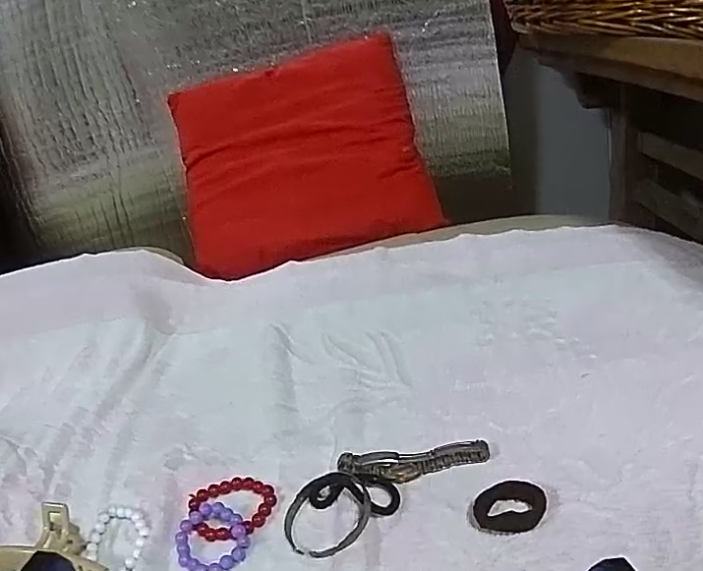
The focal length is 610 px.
Is the spot at (407,107) further away from the camera than the spot at (49,512)?
[a] Yes
[b] No
=> a
Let me know the depth of the spot at (61,162).
[a] 1.094 m
[b] 0.313 m
[c] 0.586 m
=> a
Report the depth value at the spot at (260,534).
[a] 0.577 m
[b] 0.380 m
[c] 0.251 m
=> b
From the spot at (407,107), how far is the spot at (309,555)?
[a] 0.830 m
[b] 1.455 m
[c] 0.270 m
[d] 0.473 m
=> a
Camera distance of the spot at (521,517)?
[a] 0.725 m
[b] 0.350 m
[c] 0.169 m
=> b
